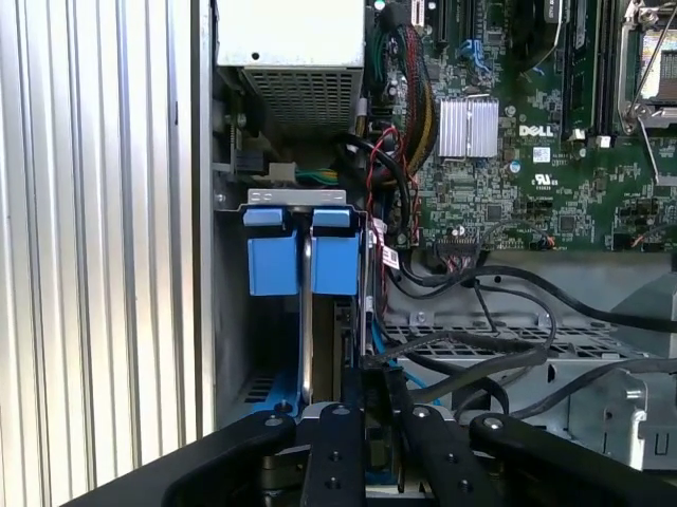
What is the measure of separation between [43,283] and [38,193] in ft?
0.244

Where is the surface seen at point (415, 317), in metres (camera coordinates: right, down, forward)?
(0.063, 0.047, 0.341)

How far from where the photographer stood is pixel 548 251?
34.0 cm

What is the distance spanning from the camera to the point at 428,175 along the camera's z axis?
32.3cm

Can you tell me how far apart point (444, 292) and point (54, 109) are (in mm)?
344

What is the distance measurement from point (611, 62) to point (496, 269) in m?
0.175

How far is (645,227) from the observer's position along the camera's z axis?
0.326 metres

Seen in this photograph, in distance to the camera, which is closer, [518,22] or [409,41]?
[409,41]

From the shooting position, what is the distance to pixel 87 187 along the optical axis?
0.341 m

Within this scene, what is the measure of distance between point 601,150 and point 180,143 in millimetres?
336

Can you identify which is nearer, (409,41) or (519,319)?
(409,41)

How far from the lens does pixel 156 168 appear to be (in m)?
0.343

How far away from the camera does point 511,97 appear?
0.319 meters

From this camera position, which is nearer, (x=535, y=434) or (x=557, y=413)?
(x=535, y=434)

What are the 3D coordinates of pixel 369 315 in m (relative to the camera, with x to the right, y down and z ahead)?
(0.019, 0.033, 0.246)

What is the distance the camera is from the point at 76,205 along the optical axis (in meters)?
0.342

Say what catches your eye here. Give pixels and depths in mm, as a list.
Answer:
- disk (305, 318): 199 mm

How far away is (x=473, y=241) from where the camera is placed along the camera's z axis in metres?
0.326
